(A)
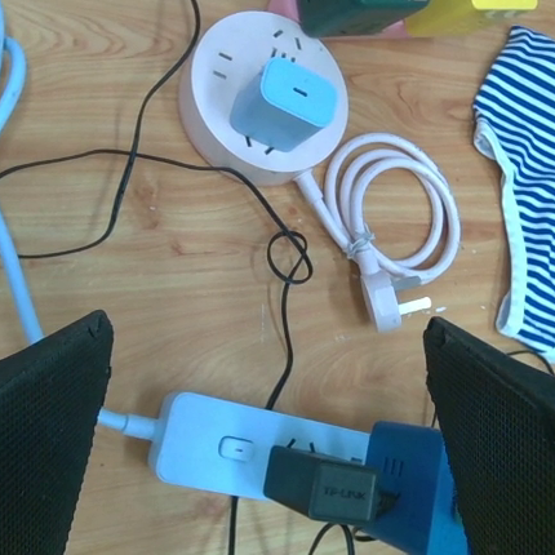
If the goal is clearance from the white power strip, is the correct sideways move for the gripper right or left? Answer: right
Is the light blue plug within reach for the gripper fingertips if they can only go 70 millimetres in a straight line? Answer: No.
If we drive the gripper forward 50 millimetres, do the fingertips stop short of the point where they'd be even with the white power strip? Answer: No.
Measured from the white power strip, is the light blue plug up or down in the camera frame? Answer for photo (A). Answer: up
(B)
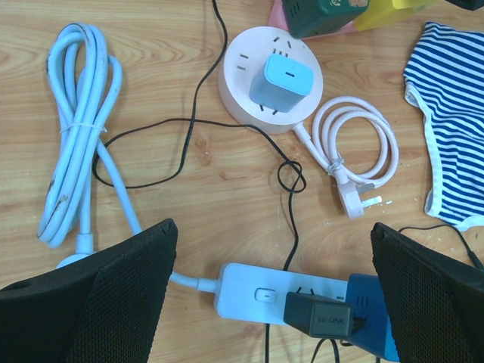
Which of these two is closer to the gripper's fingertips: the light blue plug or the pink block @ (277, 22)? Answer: light blue plug
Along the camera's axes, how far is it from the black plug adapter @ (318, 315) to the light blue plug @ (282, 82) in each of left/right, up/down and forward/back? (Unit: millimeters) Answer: left 25, then up 175, then forward 29
